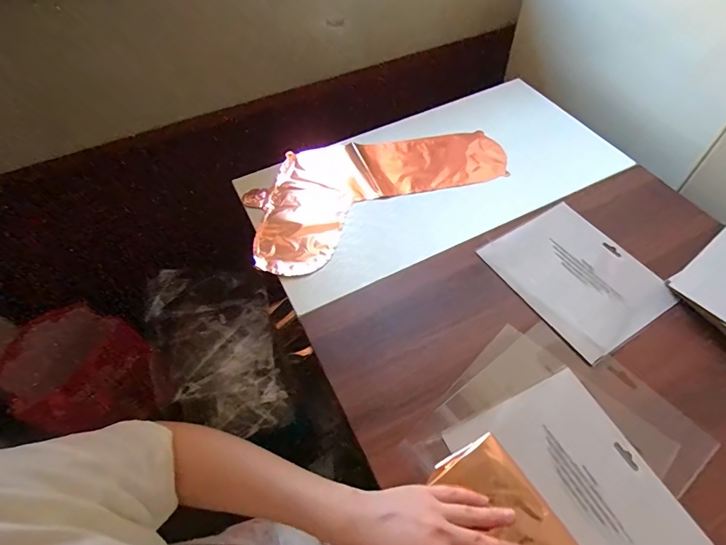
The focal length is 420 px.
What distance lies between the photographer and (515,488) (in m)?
0.394

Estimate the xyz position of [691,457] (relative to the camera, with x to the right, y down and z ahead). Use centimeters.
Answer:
(32.5, 18.3, 41.4)

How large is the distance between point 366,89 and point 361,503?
2.983ft

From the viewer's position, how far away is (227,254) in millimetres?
920

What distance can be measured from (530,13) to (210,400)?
106.1 centimetres

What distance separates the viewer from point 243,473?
0.365m

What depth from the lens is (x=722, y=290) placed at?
0.498m

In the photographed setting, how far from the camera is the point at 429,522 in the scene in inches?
14.02

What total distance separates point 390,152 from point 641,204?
389mm

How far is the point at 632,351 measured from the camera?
48.2cm

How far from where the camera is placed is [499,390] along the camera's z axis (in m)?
0.463

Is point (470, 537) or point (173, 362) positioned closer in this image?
point (470, 537)

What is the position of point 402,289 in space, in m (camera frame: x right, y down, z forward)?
(0.052, 0.023, 0.548)

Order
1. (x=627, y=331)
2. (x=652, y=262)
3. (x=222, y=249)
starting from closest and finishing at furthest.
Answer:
(x=627, y=331)
(x=652, y=262)
(x=222, y=249)

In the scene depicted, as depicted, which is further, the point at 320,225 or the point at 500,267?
the point at 320,225

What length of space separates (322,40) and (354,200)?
0.613 meters

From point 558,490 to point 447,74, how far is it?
956 millimetres

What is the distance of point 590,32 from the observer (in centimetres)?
89.4

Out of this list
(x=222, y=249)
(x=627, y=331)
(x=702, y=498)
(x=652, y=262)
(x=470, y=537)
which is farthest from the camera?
(x=222, y=249)

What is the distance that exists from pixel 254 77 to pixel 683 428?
1054 mm

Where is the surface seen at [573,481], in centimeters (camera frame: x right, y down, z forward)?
(20.2, 20.1, 40.4)

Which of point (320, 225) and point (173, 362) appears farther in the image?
point (173, 362)

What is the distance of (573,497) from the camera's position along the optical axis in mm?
396
